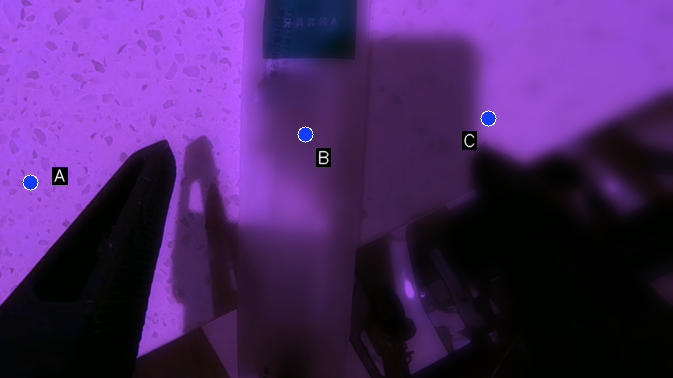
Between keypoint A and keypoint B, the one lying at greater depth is keypoint A.
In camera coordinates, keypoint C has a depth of 6.0 inches.
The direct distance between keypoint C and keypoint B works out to 2.3 inches.
